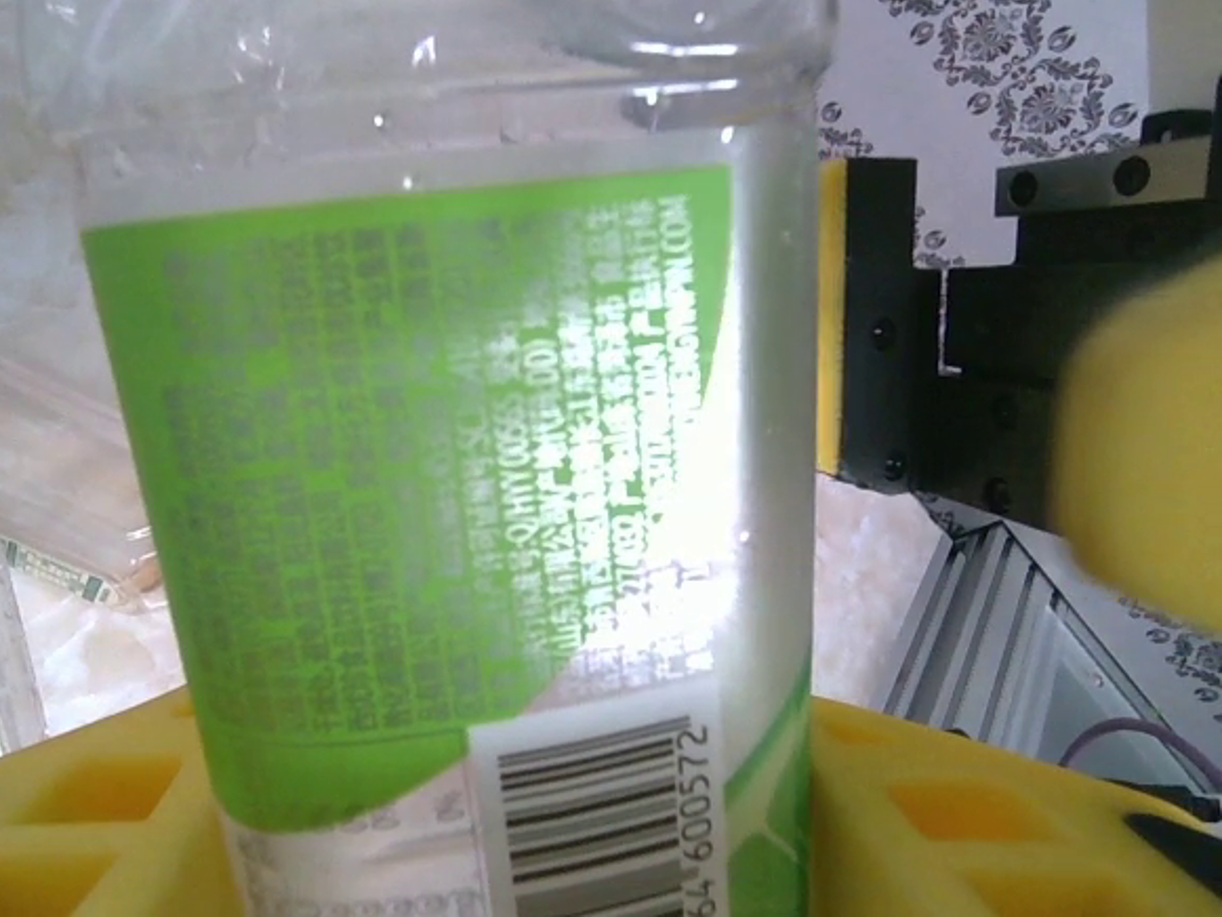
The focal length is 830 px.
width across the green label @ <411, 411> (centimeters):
3
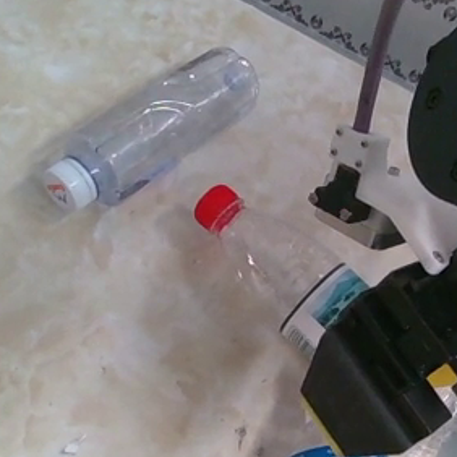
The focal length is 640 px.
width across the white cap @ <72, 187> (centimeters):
3
